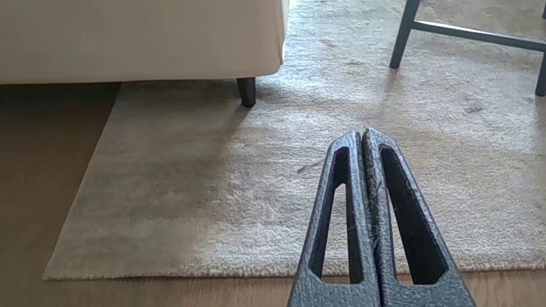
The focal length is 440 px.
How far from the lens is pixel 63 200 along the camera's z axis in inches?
38.29

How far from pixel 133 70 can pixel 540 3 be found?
118.7 cm

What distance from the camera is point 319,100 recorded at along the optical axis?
1084 mm

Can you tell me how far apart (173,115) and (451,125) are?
661mm

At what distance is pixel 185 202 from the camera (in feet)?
3.038

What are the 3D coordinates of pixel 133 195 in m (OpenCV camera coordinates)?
(-0.286, 0.089, 0.951)

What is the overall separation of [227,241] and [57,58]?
1.667 ft

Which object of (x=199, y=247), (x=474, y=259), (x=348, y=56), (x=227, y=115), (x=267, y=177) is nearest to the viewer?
(x=474, y=259)

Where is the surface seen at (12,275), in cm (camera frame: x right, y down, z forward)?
(-47.7, 22.8, 87.1)

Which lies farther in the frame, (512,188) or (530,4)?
(530,4)

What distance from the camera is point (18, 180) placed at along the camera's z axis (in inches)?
40.33

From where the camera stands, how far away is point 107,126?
1.097 meters

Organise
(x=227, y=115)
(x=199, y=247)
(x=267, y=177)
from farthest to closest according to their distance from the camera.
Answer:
(x=227, y=115)
(x=267, y=177)
(x=199, y=247)

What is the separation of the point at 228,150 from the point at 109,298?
0.380 meters

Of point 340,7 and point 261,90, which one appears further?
point 340,7

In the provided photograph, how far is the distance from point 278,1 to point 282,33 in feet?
0.234

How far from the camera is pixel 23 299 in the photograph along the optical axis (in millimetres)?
837

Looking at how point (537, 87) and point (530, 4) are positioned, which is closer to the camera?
point (537, 87)

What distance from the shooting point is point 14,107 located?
3.889 feet

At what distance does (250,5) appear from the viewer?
82.3cm

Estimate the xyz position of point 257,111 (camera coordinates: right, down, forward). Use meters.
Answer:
(-0.034, -0.099, 1.079)

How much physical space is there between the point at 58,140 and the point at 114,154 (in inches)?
6.27

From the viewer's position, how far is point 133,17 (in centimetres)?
86.2
